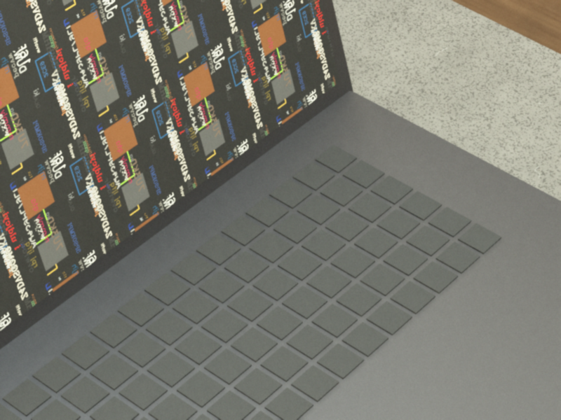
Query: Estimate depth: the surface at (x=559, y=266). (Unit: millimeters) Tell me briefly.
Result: Close to 869 mm.
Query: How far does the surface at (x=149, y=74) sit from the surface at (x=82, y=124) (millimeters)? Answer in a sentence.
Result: They're about 48 mm apart.
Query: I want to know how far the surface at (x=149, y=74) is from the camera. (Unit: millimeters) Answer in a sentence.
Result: I'd estimate 855 mm.
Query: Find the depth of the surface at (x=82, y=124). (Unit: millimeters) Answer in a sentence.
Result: The depth is 830 mm.
